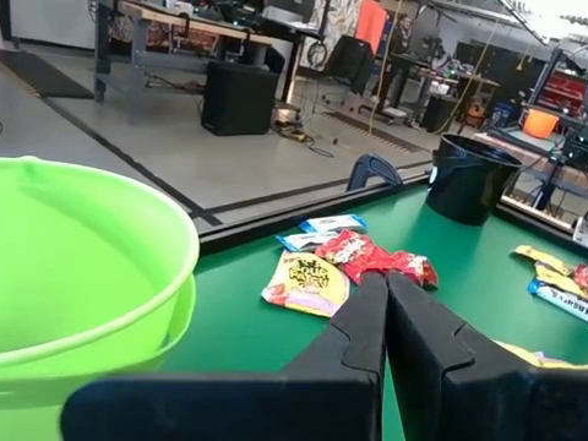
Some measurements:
* **finger-to-green bucket at (56,282) gap:** 22.6 centimeters.
